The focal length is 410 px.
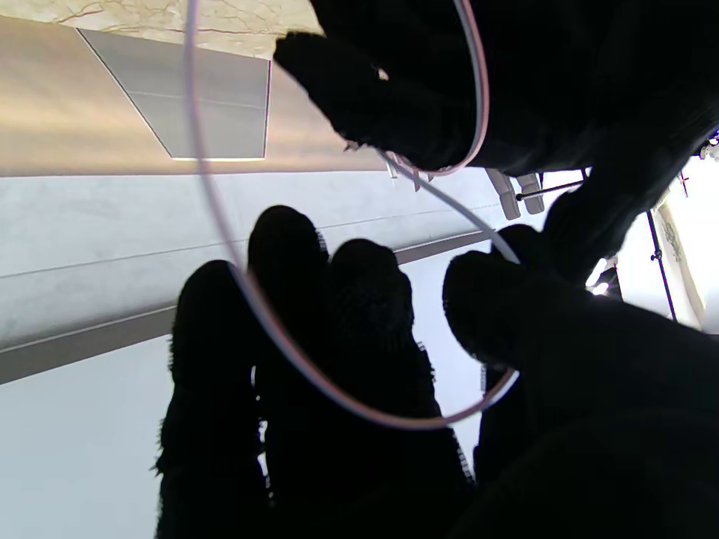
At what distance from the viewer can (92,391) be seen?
41.1 centimetres

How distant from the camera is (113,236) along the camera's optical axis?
0.446 m

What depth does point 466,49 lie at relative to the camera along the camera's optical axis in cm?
13.5

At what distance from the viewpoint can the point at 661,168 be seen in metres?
0.117

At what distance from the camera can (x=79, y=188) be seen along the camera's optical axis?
432mm

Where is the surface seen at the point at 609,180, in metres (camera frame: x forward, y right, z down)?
(0.119, 0.078, -0.028)

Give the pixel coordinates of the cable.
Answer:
[344,396]

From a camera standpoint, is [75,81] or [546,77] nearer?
[546,77]

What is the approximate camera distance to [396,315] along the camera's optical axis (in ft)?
0.296

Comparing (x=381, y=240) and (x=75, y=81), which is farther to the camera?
(x=381, y=240)

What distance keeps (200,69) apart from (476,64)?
47.8cm

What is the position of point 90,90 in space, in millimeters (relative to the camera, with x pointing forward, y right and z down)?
(448, -273, -183)

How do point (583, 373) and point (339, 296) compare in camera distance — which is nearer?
point (583, 373)

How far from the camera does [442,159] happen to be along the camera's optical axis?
0.133m

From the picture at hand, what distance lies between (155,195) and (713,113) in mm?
496

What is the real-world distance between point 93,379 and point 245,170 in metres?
0.294

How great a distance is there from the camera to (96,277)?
0.431m

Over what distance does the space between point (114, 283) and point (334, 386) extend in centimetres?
42.7
